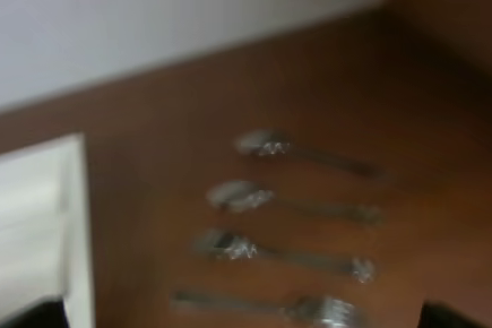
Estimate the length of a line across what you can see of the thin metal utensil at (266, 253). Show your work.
Real span ≈ 18.1 cm
Opposite edges: (196, 240), (374, 274)
Span in pixels = √((374 - 196)² + (274 - 240)²) = 181 px
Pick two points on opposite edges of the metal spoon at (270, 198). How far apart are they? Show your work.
Real span ≈ 19.2 cm
Opposite edges: (207, 193), (377, 208)
Span in pixels = √((377 - 207)² + (208 - 193)²) = 171 px
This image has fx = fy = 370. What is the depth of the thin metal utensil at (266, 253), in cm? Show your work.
Distance from the camera = focal length · real span / span in pixels = 370 · 18.1 / 181 = 37.0 cm
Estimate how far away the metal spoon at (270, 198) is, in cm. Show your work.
Distance from the camera = focal length · real span / span in pixels = 370 · 19.2 / 171 = 41.5 cm
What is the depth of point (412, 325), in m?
0.314
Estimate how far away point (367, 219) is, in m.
0.388
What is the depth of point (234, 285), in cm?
35.4
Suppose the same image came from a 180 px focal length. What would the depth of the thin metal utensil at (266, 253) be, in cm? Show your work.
Distance from the camera = focal length · real span / span in pixels = 180 · 18.1 / 181 = 18.0 cm
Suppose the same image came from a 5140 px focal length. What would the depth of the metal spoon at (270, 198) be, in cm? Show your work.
Distance from the camera = focal length · real span / span in pixels = 5140 · 19.2 / 171 = 577.1 cm
